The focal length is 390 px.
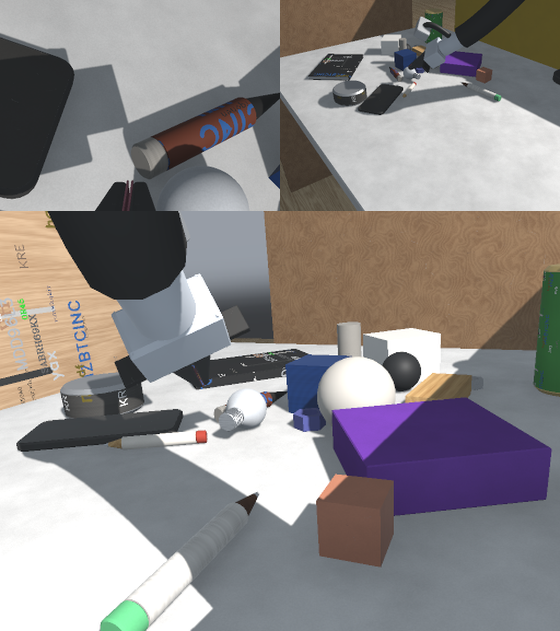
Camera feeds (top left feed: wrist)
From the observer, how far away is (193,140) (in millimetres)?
173

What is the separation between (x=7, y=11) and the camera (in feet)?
0.66

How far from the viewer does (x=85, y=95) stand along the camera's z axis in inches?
7.42

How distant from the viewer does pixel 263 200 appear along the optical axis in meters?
0.19

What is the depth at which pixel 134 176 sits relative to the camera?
0.571 feet

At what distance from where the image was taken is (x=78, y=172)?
6.61 inches

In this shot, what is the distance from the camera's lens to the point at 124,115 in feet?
0.62

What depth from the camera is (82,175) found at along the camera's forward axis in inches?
6.61

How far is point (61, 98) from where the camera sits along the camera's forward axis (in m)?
0.17
